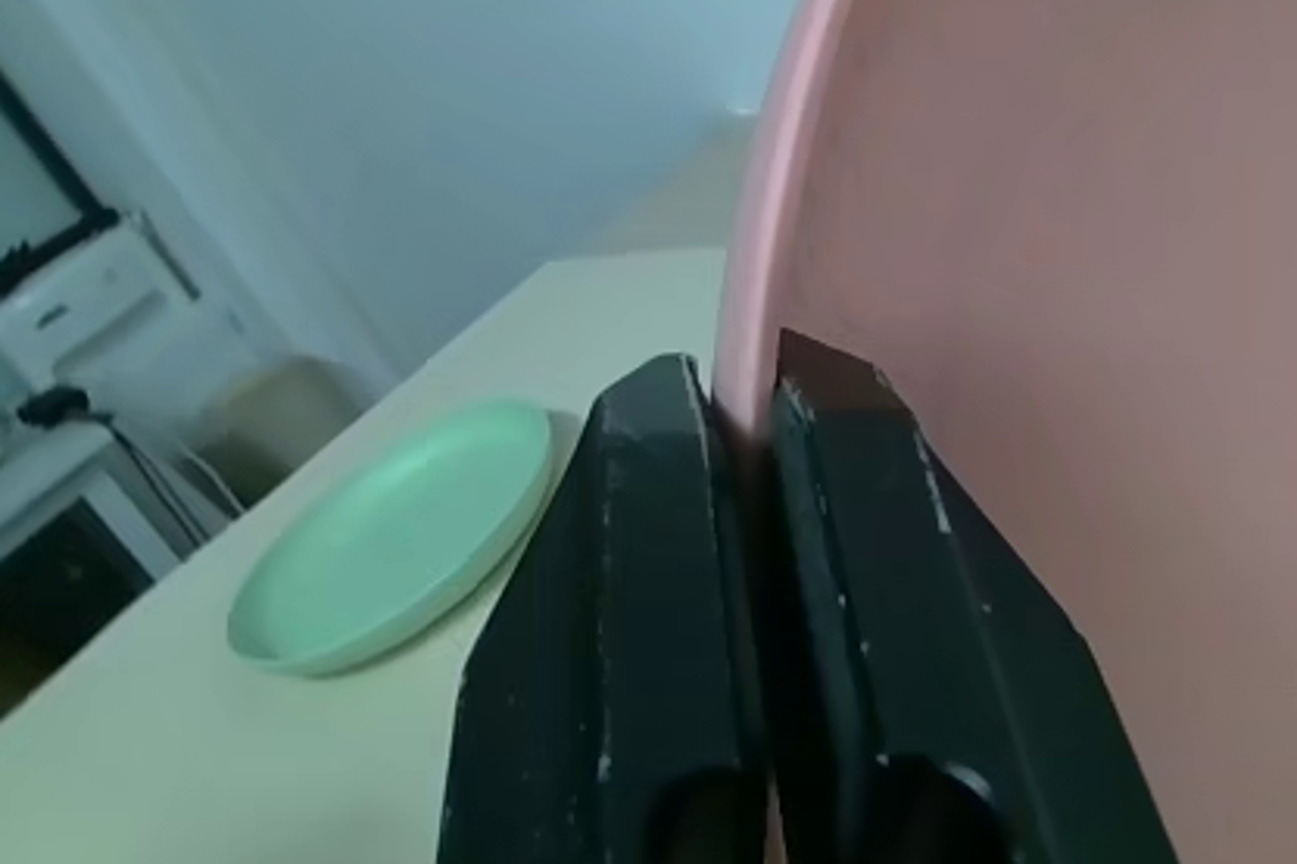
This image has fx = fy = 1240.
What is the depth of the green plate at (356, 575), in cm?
62.7
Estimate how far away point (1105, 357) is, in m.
0.125
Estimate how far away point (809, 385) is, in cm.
8.0
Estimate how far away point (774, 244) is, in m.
0.083
